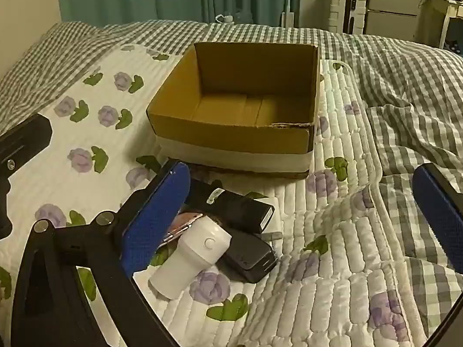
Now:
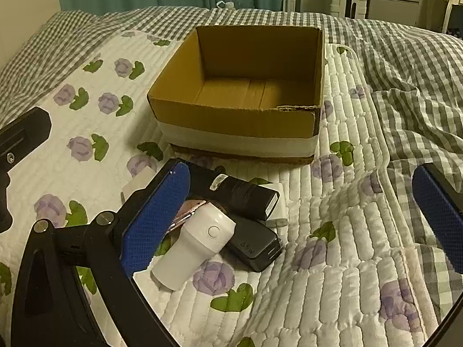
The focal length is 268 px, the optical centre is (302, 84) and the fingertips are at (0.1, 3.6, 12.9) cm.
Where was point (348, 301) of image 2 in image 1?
[338, 311]
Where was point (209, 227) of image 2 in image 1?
[205, 239]
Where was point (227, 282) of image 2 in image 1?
[223, 292]
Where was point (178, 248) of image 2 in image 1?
[176, 259]
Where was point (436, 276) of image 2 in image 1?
[425, 288]
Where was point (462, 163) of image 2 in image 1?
[453, 178]
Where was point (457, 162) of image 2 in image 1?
[449, 177]
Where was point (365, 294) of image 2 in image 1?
[355, 305]
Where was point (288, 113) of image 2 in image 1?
[283, 130]
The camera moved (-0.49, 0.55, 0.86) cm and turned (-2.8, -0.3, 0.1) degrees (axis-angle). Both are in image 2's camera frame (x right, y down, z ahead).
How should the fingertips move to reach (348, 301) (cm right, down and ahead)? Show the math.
In image 1: (338, 311)
Lens distortion: too large to triangulate
Depth ≈ 13.9 cm
Right of the camera ≈ 3.2 cm
Down from the camera ≈ 15.2 cm
Offset = (right, down, depth) - fingertips = (3.2, 15.2, 13.9) - (0.1, 3.6, 12.9) = (3.1, 11.6, 1.0) cm
Would closing now pinch that exact spot? no
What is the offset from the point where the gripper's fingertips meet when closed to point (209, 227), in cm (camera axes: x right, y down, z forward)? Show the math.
In image 1: (205, 239)
Lens distortion: too large to triangulate
Depth ≈ 21.0 cm
Right of the camera ≈ -8.6 cm
Down from the camera ≈ 13.2 cm
Offset = (right, down, depth) - fingertips = (-8.6, 13.2, 21.0) - (0.1, 3.6, 12.9) = (-8.7, 9.6, 8.1) cm
Would closing now pinch that exact spot? no
